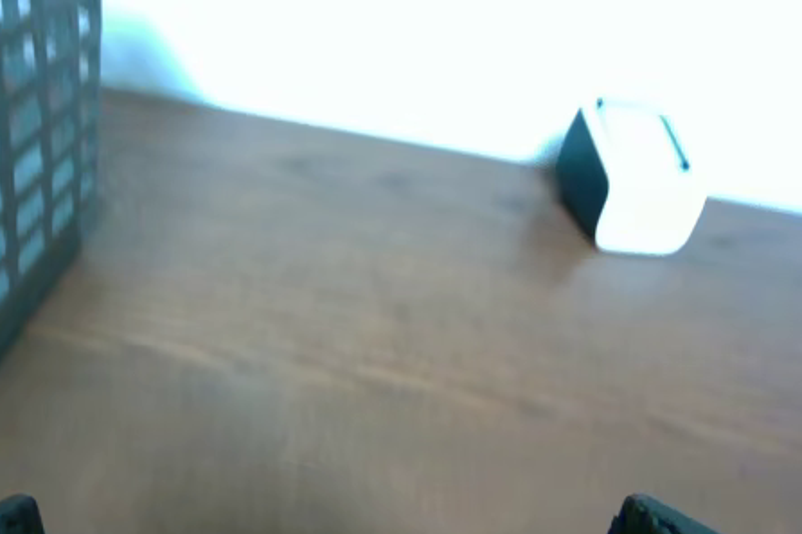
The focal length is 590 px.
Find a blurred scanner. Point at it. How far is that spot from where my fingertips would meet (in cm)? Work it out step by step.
Where the fingertips would meet: pixel (317, 532), depth ≈ 9.5 cm
Blurred scanner: pixel (635, 177), depth ≈ 45.0 cm
Ahead = object depth - fingertip depth = 45.0 - 9.5 = 35.5 cm
Right of the fingertips ≈ 24.3 cm
Down from the fingertips ≈ -14.9 cm
Straight-line distance = √(ahead² + right² + down²) = √(35.5² + 24.3² + (-14.9)²) = 45.5 cm
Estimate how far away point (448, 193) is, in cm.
51.9
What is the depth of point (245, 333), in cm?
34.4
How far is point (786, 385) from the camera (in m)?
0.385
